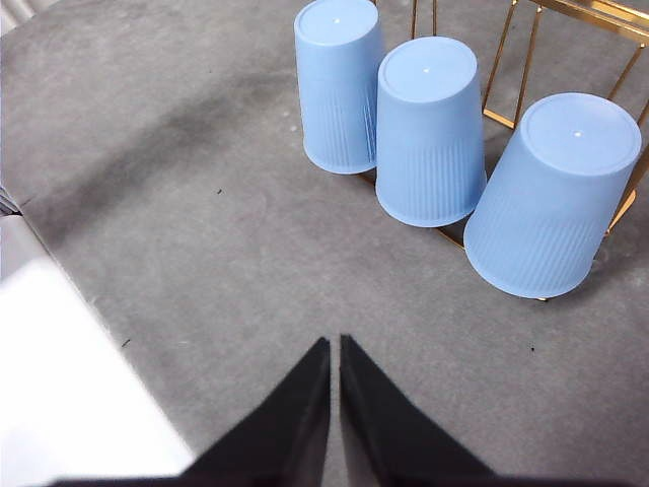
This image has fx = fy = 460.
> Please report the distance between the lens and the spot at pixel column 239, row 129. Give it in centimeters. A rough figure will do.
It's roughly 48 cm from the lens.
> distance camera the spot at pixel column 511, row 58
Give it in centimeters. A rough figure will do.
46 cm, roughly.
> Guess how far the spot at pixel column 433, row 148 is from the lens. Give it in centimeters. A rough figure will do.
27 cm from the camera.
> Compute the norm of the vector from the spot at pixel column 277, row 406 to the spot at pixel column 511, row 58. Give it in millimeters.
They're about 472 mm apart.
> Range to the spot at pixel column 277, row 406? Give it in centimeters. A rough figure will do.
9 cm or so.
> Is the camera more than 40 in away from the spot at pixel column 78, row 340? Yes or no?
No.
